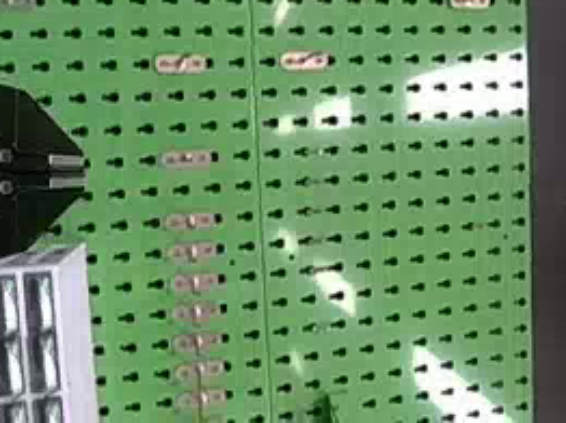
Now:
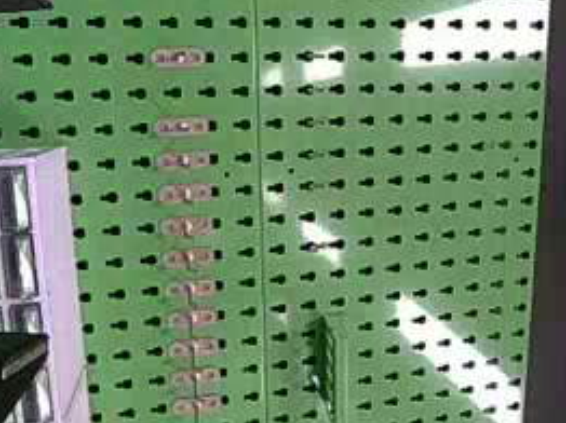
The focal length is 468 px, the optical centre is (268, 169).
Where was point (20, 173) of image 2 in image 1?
[46, 278]
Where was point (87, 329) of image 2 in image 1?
[103, 411]
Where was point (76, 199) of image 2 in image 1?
[94, 290]
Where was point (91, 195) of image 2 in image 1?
[108, 285]
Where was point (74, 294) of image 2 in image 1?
[92, 382]
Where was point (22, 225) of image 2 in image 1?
[47, 326]
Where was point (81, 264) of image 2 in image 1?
[98, 349]
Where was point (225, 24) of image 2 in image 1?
[228, 127]
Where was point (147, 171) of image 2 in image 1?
[159, 262]
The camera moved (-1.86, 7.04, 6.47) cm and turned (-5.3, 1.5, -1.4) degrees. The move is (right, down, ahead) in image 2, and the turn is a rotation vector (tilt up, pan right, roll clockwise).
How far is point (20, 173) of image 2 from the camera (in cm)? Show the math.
Match in image 1: (46, 278)
Lens distortion: small
Corrected for the turn = (46, 278) rotated by (5.3, -1.5, 1.4) degrees = (33, 229)
Parallax in y = 229 − 173 = 56 px
Pixels from centre = 229 − 169 = 60 px
Depth = (focal length × move down − pixels from centre × move ahead) ÷ parallax = (468 × 7.04 − 60 × 6.47) ÷ 56 = (3294.72 − 388.2) ÷ 56 = 2906.52 ÷ 56 = 51.9 cm
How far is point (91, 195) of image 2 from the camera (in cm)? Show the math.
Match in image 1: (108, 285)
Lens distortion: small
Corrected for the turn = (108, 285) rotated by (5.3, -1.5, 1.4) degrees = (95, 237)
Parallax in y = 237 − 195 = 42 px
Pixels from centre = 237 − 169 = 68 px
Depth = (focal length × move down − pixels from centre × move ahead) ÷ parallax = (468 × 7.04 − 68 × 6.47) ÷ 42 = (3294.72 − 439.96) ÷ 42 = 2854.76 ÷ 42 = 68.0 cm
